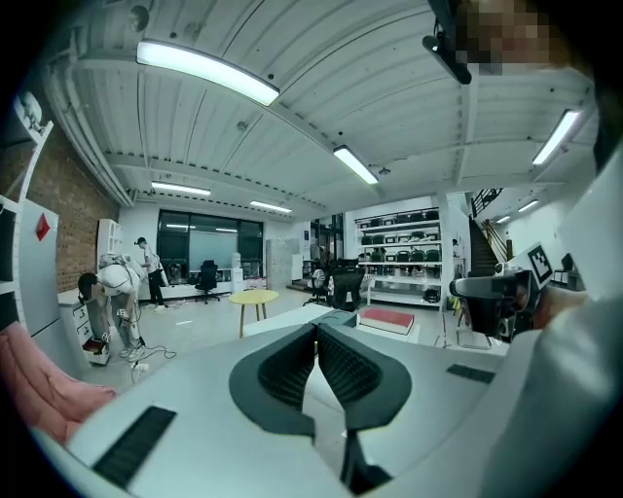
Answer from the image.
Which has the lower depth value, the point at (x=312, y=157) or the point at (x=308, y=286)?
the point at (x=312, y=157)
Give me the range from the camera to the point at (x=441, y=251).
2.58 m
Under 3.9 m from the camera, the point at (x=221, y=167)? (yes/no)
yes
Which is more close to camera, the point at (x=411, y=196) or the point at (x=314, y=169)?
the point at (x=314, y=169)
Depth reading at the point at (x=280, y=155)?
2.22 m
